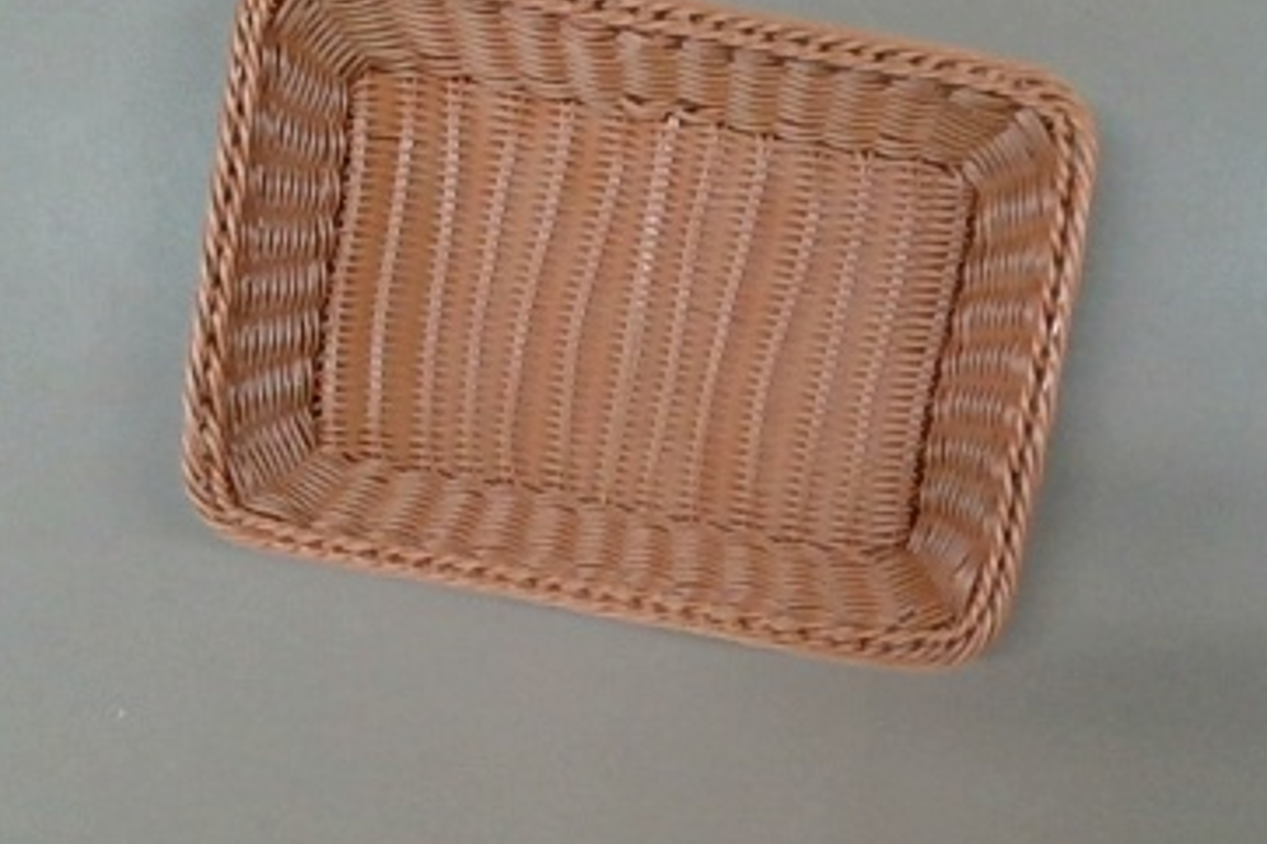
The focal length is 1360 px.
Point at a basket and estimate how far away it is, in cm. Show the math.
Position in the image: (624, 302)
Edge pixels: (206, 224), (1056, 383)
Span in the image = sqrt((1056 - 206)^2 + (383 - 224)^2) = 865 px
Actual span: about 34.6 cm
Distance from the camera = focal length * actual span / span in the image = 1360 * 34.6 / 865 = 54.4 cm
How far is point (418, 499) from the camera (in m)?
0.594
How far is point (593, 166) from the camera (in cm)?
59.3
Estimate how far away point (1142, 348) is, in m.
0.602
